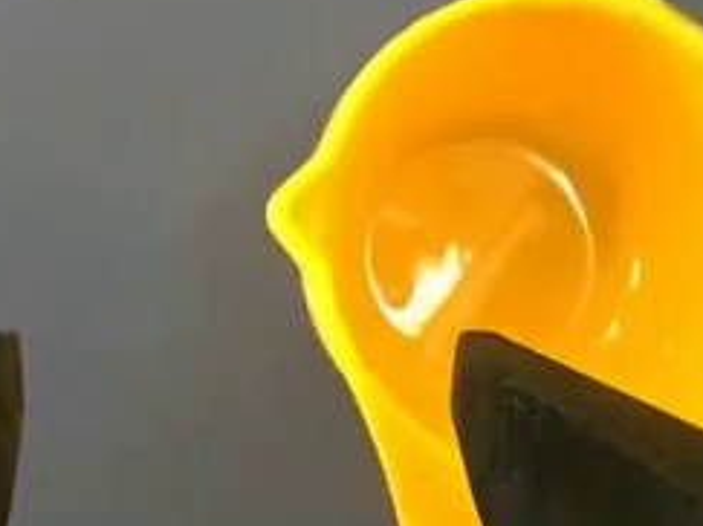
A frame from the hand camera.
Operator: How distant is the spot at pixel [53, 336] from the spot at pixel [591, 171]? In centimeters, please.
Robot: roughly 9.7 centimeters
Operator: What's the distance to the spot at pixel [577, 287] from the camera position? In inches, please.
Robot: roughly 6.8 inches
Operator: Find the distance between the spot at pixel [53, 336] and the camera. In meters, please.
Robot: roughly 0.163 meters
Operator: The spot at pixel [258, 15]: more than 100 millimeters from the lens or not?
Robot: yes
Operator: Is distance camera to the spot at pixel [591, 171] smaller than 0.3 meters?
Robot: yes
